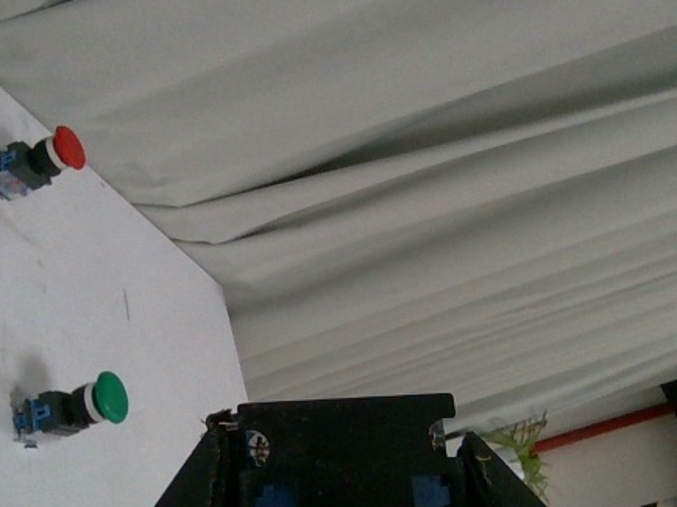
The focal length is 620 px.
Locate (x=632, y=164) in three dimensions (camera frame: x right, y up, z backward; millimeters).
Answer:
(466, 140, -1044)

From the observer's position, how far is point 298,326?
3.605 feet

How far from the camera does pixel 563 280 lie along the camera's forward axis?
1284mm

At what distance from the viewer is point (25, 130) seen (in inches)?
22.67

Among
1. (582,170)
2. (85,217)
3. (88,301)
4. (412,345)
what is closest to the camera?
(88,301)

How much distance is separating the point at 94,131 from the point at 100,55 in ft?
0.38

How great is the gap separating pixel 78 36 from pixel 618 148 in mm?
715

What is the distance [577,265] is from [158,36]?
98.9 centimetres

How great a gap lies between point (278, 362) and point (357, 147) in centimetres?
56.5

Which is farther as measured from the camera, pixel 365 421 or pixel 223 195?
pixel 223 195

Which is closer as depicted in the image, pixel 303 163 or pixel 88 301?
pixel 88 301

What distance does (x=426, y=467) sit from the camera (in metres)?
0.09

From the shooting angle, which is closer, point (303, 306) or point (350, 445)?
point (350, 445)

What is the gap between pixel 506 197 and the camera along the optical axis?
38.39 inches

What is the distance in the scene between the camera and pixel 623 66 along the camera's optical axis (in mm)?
770

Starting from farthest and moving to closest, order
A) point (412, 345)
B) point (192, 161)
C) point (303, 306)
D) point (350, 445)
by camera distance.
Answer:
point (412, 345)
point (303, 306)
point (192, 161)
point (350, 445)

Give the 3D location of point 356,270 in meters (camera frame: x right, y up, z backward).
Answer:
(0.029, -0.030, -1.065)

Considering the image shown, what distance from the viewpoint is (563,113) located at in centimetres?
81.7

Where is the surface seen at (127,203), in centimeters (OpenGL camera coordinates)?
(-26.2, 6.2, -75.6)

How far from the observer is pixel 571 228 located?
107.4 cm

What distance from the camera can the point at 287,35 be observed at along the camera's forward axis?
56.4cm

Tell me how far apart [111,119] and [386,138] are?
0.33 metres

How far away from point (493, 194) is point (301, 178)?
11.30 inches
